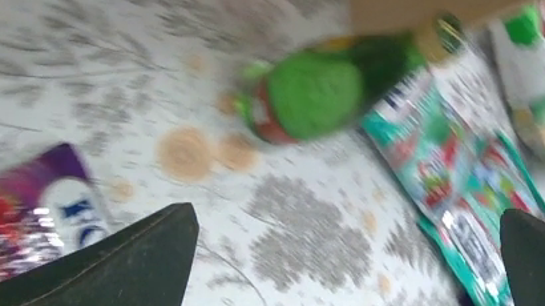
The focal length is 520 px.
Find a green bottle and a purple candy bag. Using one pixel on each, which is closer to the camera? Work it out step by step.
Green bottle: pixel (318, 89), depth: about 34.4 cm
Purple candy bag: pixel (11, 222), depth: about 27.1 cm
Comparison: 27.1 < 34.4
Answer: purple candy bag
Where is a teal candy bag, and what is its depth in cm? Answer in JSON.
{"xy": [465, 229], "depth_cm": 53.3}
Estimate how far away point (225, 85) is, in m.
0.40
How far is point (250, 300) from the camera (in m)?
0.39
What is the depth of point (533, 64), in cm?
59.8
